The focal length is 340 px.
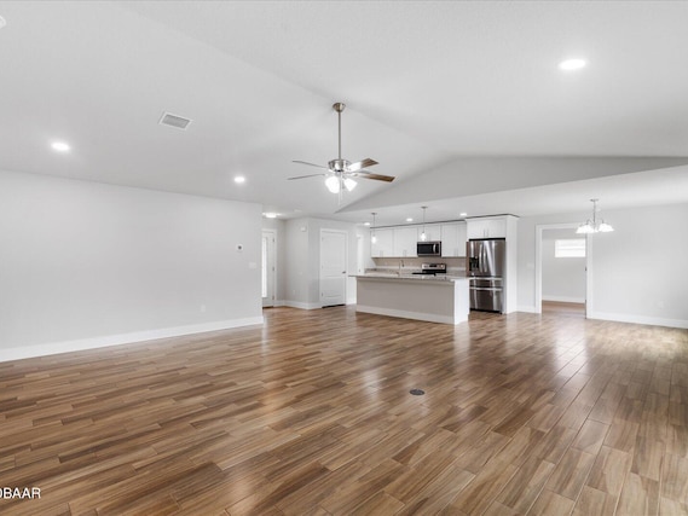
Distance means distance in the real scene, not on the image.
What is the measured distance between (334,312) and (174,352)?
439cm

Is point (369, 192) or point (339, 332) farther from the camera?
point (369, 192)

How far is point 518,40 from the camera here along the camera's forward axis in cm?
223

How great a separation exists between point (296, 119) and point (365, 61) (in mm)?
1554

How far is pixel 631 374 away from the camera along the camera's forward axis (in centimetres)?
403

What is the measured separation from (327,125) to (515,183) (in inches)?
121

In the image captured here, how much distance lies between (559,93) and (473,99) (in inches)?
26.6

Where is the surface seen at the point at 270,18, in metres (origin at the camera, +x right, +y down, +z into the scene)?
(-0.48, -1.55, 2.19)

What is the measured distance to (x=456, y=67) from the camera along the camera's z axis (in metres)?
2.65

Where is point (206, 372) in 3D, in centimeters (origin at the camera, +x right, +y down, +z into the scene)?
(-162, 135, 393)

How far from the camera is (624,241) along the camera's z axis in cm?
746

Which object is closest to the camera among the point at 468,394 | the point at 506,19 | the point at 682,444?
the point at 506,19

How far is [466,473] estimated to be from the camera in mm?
2107

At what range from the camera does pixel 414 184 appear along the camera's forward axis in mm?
6687

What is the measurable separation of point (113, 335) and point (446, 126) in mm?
5696

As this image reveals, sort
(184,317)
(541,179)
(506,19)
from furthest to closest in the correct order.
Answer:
1. (184,317)
2. (541,179)
3. (506,19)

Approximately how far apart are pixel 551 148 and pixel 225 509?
5.00 m

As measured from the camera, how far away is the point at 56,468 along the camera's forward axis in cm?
207

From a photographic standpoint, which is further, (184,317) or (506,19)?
(184,317)

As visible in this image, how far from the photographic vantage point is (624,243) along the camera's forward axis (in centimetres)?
746

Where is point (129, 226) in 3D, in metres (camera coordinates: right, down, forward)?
(-3.49, -0.51, 5.40)

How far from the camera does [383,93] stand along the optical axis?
3.30 meters
